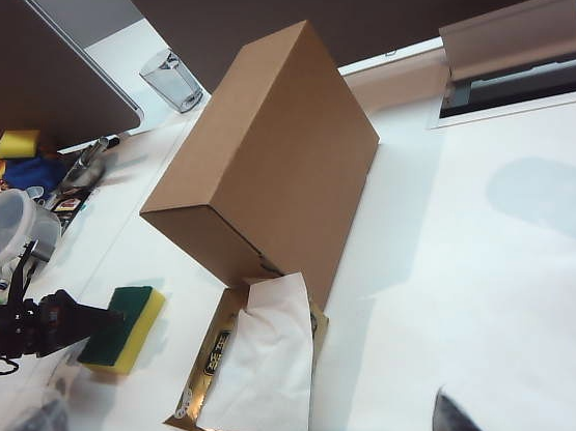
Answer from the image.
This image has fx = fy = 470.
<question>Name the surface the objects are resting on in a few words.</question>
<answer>A white tabletop</answer>
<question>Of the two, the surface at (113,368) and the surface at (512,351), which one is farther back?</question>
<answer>surface at (113,368)</answer>
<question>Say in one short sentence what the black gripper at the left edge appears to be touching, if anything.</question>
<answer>It appears to be touching a green and yellow sponge.</answer>
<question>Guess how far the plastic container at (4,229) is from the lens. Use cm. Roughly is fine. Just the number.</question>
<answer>92</answer>
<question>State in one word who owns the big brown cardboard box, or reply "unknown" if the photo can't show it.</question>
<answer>Unknown</answer>
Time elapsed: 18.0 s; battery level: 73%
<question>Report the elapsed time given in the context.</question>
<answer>18.0 s</answer>
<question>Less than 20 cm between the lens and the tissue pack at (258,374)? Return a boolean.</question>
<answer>False</answer>
